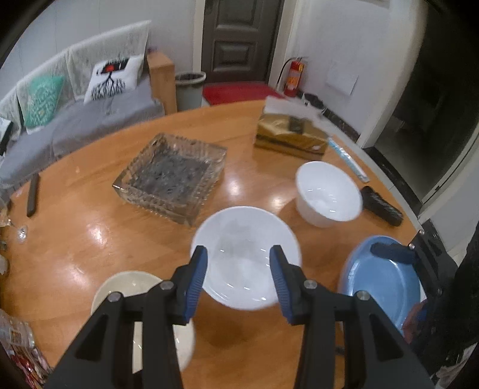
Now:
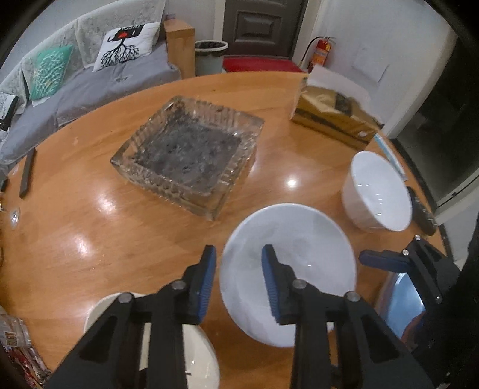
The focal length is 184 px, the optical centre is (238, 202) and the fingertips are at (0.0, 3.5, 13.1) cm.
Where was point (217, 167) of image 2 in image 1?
[193, 187]
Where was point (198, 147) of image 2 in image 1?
[178, 173]
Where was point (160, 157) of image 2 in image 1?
[149, 182]
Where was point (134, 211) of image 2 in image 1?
[131, 223]
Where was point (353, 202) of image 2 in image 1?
[301, 203]
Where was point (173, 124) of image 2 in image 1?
[158, 156]
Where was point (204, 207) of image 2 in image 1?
[183, 215]
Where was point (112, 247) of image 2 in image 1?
[114, 252]
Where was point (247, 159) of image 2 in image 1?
[215, 180]
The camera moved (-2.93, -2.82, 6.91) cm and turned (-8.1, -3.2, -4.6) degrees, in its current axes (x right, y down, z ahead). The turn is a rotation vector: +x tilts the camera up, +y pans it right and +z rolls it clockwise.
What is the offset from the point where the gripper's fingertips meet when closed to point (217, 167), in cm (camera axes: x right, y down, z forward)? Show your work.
In image 1: (193, 187)
Lens distortion: too large to triangulate
Estimated depth ~ 24.0 cm
Right of the camera = (x - centre x) * depth / focal length = (217 - 238) * 24.0 / 184 = -2.7 cm
Down from the camera = (y - centre y) * depth / focal length = (167 - 202) * 24.0 / 184 = -4.6 cm
Offset = (right, down, depth) - fingertips = (-2.7, -4.6, 24.0) - (0.0, 3.5, 13.1) = (-2.7, -8.1, 10.9) cm
Between the fingers? no
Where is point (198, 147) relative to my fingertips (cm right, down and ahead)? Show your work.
In image 1: (178, 173)
Lens distortion: small
Corrected for the turn = (178, 173) rotated by (8.1, 3.2, 4.6) degrees = (191, 142)
Shift in x = 191 - 198 = -7 px, too small to triangulate
Estimated depth ~ 25.3 cm
Right of the camera ~ -5.9 cm
Down from the camera ~ -8.1 cm
Offset = (right, down, depth) - fingertips = (-5.9, -8.1, 25.3) - (0.0, 3.5, 13.1) = (-5.9, -11.6, 12.2) cm
Between the fingers? no
